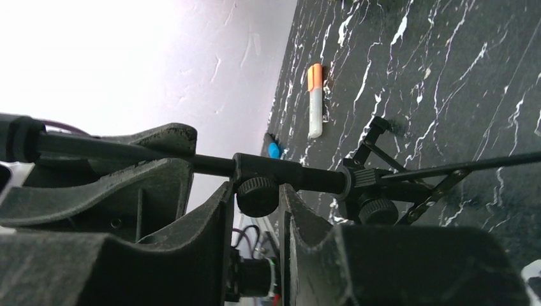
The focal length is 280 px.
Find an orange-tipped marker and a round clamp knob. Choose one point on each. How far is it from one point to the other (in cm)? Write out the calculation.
Orange-tipped marker: pixel (316, 69), depth ≈ 42.6 cm
Round clamp knob: pixel (258, 189), depth ≈ 13.4 cm
Offset across the image ≈ 16.8 cm
Depth offset = 42.6 − 13.4 = 29.2 cm
Total distance = √(offset across the image² + depth offset²) = √(16.8² + 29.2²) = 33.7 cm
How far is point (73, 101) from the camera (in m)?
0.58
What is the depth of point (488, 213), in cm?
17.4
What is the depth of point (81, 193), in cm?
15.1
